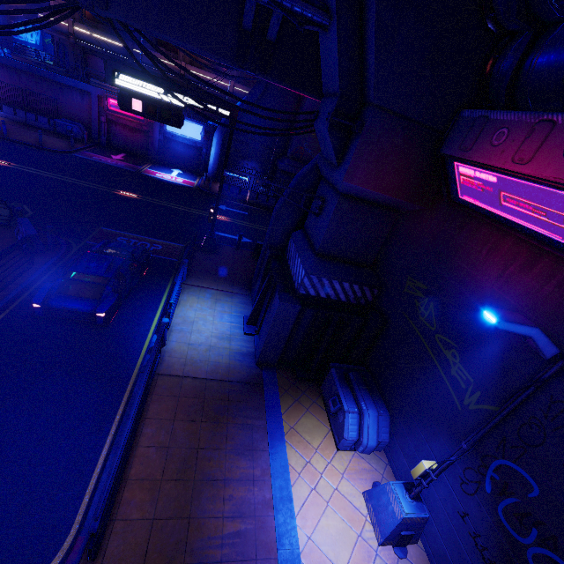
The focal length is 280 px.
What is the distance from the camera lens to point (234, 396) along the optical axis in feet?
28.1

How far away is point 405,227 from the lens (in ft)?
31.4

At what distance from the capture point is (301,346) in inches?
389

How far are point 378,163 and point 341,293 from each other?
4.05 metres

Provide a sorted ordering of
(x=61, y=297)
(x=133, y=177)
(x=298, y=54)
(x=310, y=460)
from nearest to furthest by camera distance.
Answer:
1. (x=310, y=460)
2. (x=61, y=297)
3. (x=298, y=54)
4. (x=133, y=177)

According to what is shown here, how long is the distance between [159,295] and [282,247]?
5464 mm

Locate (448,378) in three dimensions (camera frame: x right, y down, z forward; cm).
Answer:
(409, 237, 694)

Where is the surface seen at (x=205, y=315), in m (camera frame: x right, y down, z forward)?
(-3.03, 1.35, 11.20)

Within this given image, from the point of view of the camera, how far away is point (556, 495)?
462 cm

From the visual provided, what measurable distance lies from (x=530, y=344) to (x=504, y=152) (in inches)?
146

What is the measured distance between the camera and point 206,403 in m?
8.09

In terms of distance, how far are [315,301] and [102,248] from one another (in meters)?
7.97

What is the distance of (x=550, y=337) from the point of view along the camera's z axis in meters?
5.12

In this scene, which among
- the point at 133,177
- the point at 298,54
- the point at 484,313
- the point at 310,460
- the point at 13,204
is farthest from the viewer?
the point at 133,177

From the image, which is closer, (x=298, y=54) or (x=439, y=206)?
(x=439, y=206)

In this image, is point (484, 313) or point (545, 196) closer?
point (484, 313)

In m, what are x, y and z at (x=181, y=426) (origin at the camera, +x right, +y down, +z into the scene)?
(-2.61, 3.75, 7.35)

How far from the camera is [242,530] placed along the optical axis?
593cm

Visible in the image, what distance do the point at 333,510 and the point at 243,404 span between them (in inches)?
135

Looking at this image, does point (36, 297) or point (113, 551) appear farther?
point (36, 297)

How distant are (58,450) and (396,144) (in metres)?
10.6

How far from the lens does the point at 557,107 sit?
529 cm

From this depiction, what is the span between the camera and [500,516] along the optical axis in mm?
5309
